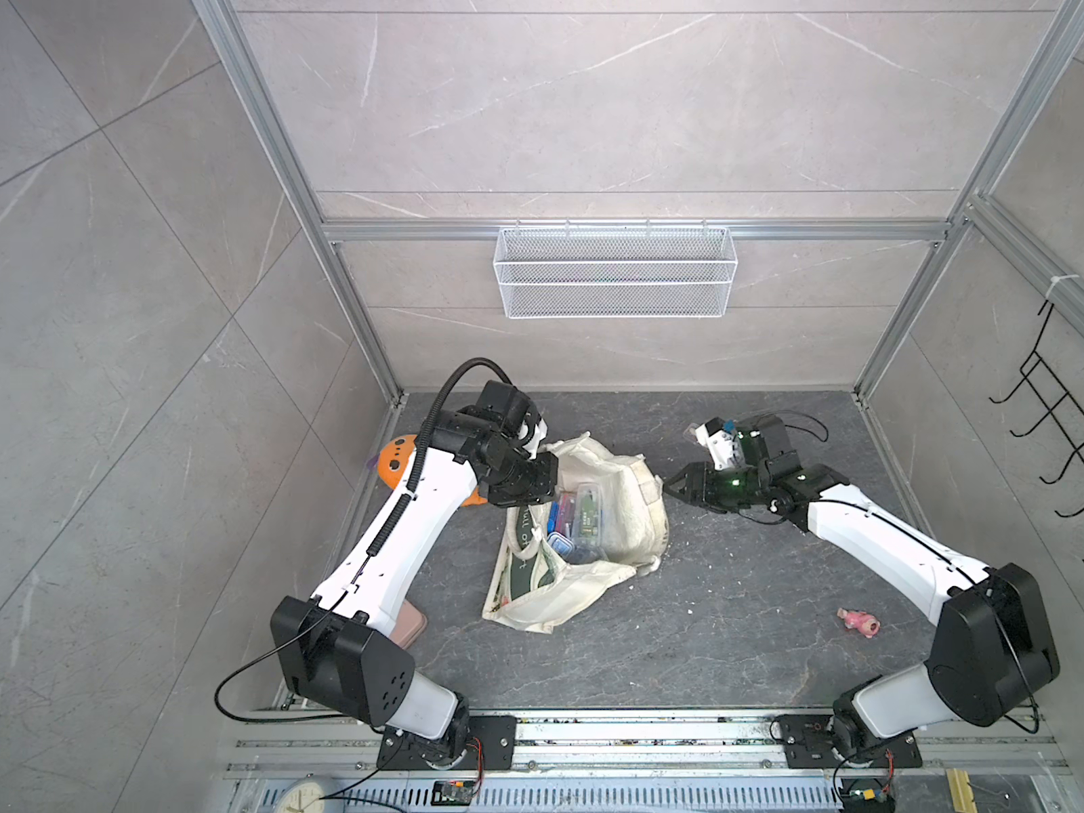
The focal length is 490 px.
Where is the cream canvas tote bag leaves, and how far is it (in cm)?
(535, 588), 72.2 cm
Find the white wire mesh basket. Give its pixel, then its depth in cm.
(646, 279), 95.5 cm
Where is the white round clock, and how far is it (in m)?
(301, 797), 0.676 m
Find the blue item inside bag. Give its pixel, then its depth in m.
(563, 524), 0.924 m
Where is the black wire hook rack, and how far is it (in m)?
(1057, 412), 0.749 m
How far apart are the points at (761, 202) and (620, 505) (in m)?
0.615
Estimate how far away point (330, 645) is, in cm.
46.1
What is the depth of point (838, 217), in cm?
93.2
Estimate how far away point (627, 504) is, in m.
0.879
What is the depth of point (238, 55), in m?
0.719
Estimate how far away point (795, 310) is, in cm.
109.6
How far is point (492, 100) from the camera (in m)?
0.778
